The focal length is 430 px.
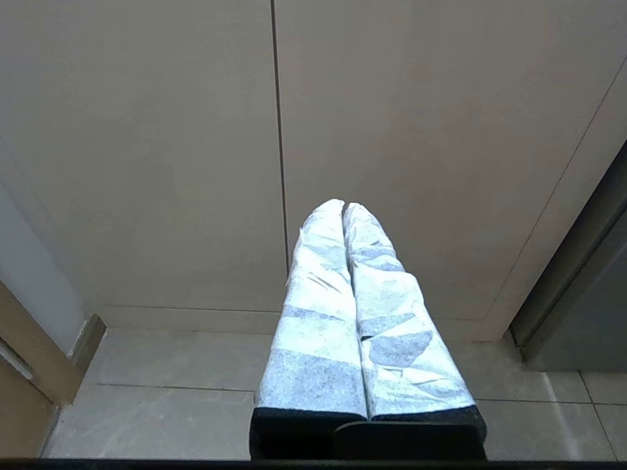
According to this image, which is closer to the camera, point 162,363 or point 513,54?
point 513,54

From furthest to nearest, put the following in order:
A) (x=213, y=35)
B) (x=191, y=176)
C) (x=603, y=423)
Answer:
(x=603, y=423)
(x=191, y=176)
(x=213, y=35)

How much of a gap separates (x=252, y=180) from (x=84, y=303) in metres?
0.587

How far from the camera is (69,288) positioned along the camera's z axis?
94.5 cm

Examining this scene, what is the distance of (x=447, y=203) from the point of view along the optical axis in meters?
0.749

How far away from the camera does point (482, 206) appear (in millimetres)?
752

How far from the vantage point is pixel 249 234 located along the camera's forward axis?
32.15 inches

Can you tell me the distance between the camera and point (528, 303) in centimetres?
99.0

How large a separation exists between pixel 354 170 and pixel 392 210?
0.115 m

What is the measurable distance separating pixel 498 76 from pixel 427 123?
109mm

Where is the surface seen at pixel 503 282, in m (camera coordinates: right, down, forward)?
(0.401, 0.102, 0.912)

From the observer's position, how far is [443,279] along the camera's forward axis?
2.978 ft

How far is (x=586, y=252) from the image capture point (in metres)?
0.784

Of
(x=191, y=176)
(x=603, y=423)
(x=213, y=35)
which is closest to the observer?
(x=213, y=35)

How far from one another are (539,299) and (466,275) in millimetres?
193

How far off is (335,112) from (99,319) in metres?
0.818

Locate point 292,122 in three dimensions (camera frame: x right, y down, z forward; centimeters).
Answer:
(-3.1, -16.7, 63.3)

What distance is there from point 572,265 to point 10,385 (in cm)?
107.5

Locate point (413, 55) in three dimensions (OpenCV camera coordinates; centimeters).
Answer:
(12.9, -23.3, 55.8)

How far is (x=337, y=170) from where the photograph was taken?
69.9 centimetres

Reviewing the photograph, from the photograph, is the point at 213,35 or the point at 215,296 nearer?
the point at 213,35

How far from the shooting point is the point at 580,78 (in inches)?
22.72

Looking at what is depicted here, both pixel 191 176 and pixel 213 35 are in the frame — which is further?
pixel 191 176
